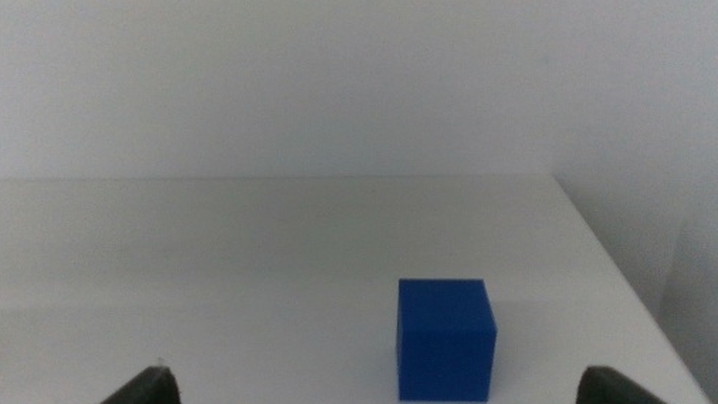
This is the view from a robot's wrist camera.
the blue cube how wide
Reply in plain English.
5.0 cm wide.
